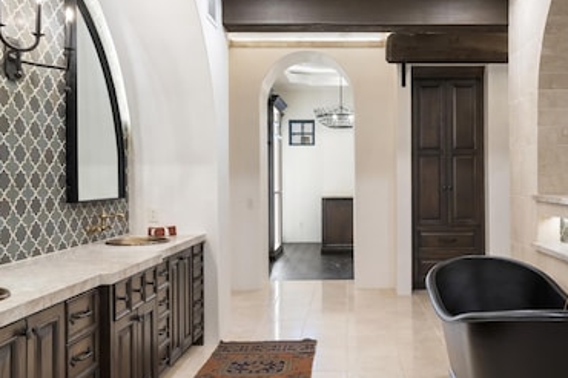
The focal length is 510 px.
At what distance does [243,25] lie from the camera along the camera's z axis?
14.7 feet

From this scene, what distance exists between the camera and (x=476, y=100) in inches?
226

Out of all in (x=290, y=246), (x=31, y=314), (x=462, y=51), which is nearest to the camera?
(x=31, y=314)

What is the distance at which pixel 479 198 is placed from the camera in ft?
19.0

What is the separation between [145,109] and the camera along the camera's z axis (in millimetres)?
4252

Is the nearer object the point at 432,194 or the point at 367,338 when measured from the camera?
the point at 367,338

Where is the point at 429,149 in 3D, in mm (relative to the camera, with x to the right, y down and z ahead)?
(1720, -463, 5883)

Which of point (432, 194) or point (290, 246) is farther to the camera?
point (290, 246)

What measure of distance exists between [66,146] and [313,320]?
8.84 ft

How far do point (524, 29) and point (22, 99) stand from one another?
11.2ft

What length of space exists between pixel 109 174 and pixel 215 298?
128 centimetres

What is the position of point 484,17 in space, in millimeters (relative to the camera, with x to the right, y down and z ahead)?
(1708, -1462, 4162)

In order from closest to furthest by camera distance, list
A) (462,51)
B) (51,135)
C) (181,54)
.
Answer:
(51,135), (181,54), (462,51)

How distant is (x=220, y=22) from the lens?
4428 millimetres

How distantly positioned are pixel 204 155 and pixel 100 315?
1876 mm

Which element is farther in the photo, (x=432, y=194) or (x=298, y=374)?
(x=432, y=194)

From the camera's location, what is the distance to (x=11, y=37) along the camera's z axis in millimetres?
2853

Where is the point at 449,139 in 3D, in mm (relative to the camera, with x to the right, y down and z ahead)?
(1952, -590, 5841)

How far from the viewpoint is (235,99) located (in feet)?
20.4

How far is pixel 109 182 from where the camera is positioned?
3.89m

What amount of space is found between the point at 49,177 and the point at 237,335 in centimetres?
215

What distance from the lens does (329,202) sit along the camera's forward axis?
9327 mm

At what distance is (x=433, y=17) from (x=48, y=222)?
3248 millimetres
